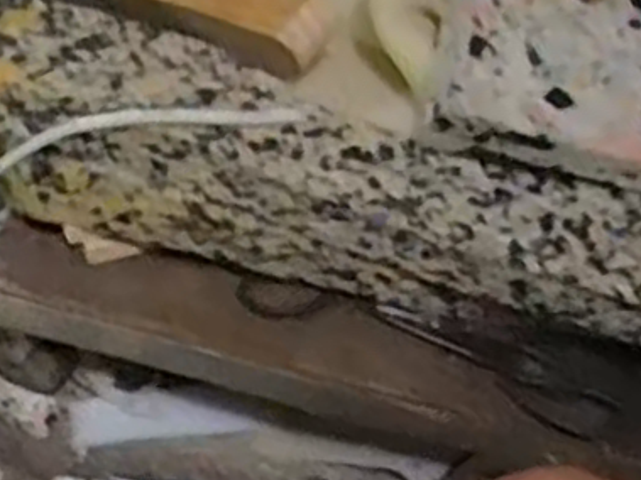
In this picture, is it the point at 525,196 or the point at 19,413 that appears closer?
the point at 525,196

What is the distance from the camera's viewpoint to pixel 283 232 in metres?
0.91

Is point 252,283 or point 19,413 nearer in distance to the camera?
point 252,283

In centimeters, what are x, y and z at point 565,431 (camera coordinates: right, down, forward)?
(19.2, 15.1, 90.8)

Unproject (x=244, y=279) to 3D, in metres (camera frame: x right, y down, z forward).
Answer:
(-0.062, 0.033, 0.946)

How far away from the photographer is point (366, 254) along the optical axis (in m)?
0.90

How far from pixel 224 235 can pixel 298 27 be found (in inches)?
6.84

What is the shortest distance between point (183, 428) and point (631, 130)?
18.45 inches

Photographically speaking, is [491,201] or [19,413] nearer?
[491,201]

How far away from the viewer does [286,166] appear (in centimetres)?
88.5

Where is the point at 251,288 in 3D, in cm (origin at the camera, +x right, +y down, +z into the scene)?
(-5.7, 4.0, 94.9)

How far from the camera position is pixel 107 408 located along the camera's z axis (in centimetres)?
105.9

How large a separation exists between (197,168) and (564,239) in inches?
11.19

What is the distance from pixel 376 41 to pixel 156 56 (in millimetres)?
179

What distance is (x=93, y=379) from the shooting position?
1.06 m

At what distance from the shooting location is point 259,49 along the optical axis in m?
0.91

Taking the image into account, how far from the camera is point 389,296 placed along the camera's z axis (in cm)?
93.4

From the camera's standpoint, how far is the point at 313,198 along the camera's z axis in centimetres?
88.0

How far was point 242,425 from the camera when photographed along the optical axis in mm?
1063

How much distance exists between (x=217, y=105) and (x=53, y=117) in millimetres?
128

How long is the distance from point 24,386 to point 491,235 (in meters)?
0.46
